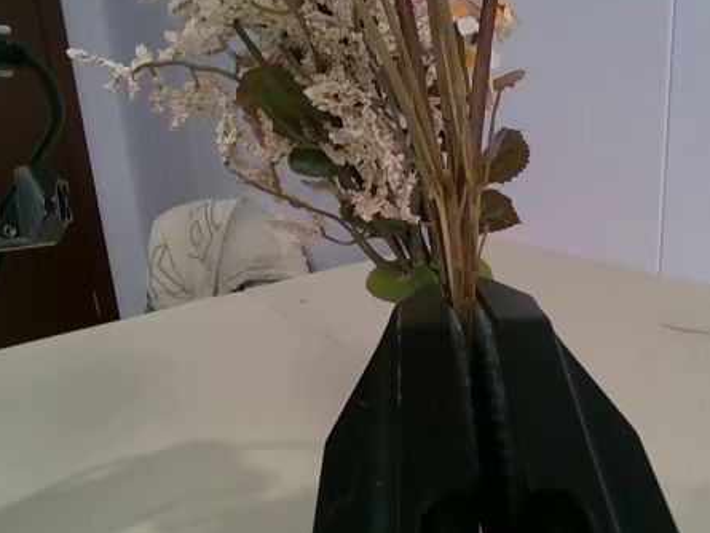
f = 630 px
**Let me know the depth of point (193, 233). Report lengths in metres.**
Somewhere near 1.194 metres.

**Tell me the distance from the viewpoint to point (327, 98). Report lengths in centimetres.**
17.3 centimetres, roughly.

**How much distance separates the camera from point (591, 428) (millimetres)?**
Looks like 64 millimetres.

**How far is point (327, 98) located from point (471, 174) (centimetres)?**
About 8.9 centimetres apart.

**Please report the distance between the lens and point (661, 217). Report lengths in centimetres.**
That's 71.9 centimetres.

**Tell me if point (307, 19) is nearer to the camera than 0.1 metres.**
no

